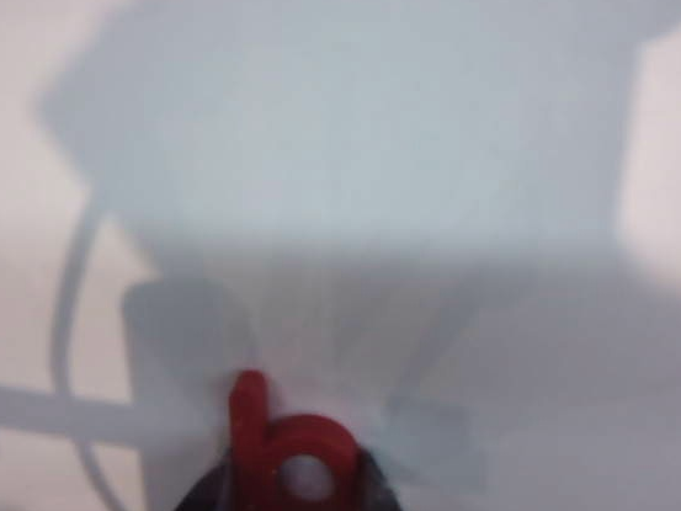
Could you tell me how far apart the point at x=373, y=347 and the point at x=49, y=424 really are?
0.068 meters
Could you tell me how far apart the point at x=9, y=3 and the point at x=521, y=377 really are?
0.096 meters
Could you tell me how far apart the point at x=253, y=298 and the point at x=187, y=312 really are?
0.012 meters
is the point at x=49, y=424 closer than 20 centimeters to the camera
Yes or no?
yes
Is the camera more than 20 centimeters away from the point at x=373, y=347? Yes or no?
no
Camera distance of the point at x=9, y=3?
0.083 meters
